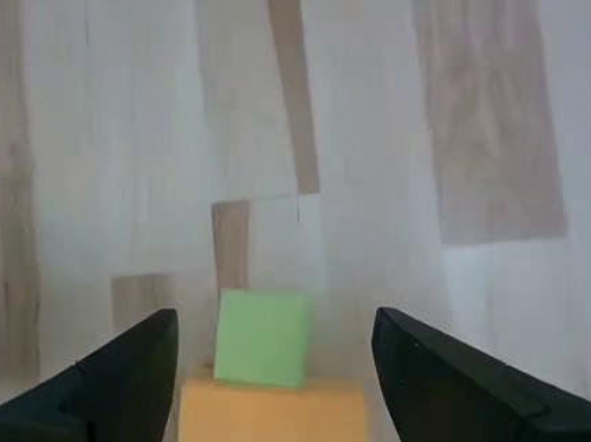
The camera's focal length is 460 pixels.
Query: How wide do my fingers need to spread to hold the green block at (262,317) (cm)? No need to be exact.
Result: 3 centimetres
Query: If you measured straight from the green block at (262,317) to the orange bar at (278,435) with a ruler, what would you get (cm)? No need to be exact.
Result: 4 centimetres
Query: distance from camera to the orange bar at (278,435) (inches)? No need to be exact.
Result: 6 inches
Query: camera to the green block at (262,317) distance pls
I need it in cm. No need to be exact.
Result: 14 centimetres
